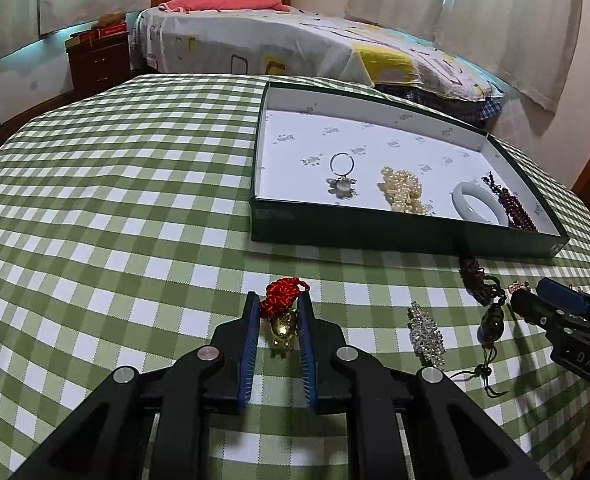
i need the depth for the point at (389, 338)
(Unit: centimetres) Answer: 13.7 cm
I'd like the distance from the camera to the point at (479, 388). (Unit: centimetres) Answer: 11.8 cm
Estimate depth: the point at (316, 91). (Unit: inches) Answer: 11.2 in
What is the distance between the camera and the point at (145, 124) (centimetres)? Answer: 25.0 cm
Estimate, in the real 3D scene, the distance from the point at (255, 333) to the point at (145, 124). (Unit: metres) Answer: 0.267 m
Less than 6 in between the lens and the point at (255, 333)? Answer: yes
